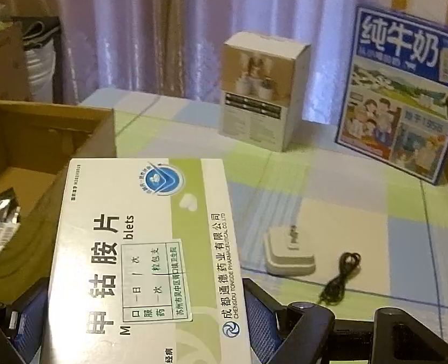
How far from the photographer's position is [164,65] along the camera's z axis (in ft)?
5.583

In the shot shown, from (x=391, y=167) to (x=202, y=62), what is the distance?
1140mm

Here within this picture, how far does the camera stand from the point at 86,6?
5.310 feet

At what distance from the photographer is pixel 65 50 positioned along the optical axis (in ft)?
5.641

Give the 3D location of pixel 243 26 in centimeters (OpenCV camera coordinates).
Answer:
(9.8, -64.9, 161.2)

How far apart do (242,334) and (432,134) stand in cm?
67.9

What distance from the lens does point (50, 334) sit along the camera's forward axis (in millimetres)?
107

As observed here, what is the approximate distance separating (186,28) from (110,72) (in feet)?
1.406

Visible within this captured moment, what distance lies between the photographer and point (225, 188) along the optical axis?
0.157m

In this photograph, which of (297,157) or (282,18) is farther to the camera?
(282,18)

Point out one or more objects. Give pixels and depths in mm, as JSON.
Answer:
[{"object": "medicine box", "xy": [146, 257], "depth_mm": 131}]

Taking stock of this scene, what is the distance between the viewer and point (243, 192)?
2.096 ft

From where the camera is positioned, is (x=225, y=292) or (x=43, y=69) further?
(x=43, y=69)

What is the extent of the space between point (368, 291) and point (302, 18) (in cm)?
129.4

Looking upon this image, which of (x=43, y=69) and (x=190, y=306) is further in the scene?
(x=43, y=69)

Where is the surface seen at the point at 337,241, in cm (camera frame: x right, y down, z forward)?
(16.5, 8.3, 56.0)

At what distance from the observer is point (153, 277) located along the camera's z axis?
0.126 m

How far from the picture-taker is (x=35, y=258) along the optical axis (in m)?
0.370
